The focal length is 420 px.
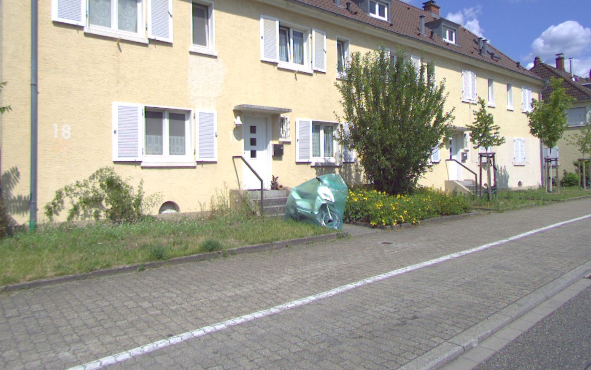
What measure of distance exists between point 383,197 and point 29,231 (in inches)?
313

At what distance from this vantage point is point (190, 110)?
10.8 metres

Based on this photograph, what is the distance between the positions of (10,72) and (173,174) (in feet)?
13.4

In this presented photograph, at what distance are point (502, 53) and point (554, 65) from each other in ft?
48.0

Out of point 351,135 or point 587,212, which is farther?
point 587,212

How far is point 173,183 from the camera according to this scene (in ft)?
34.1

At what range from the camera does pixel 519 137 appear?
2366 centimetres

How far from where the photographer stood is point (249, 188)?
39.9ft

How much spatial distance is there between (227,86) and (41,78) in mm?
4606

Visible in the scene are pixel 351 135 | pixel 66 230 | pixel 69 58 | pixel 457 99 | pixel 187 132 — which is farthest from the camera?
pixel 457 99

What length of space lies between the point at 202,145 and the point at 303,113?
3838 millimetres

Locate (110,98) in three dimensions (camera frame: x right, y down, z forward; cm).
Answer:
(-429, -191, 934)

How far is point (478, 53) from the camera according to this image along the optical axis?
71.4ft

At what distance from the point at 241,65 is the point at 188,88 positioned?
6.12 ft

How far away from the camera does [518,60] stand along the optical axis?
2630cm

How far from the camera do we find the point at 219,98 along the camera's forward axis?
1125cm

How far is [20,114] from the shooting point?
8.18 metres

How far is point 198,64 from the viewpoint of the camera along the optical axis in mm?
10773

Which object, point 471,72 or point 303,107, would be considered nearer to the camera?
point 303,107

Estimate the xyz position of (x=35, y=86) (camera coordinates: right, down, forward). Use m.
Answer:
(-5.36, -1.94, 8.19)

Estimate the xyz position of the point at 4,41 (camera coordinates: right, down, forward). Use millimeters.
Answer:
(-5870, -2778, 7908)

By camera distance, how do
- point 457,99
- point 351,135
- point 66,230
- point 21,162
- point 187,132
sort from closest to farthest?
1. point 66,230
2. point 21,162
3. point 187,132
4. point 351,135
5. point 457,99

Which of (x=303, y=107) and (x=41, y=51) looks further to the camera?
(x=303, y=107)
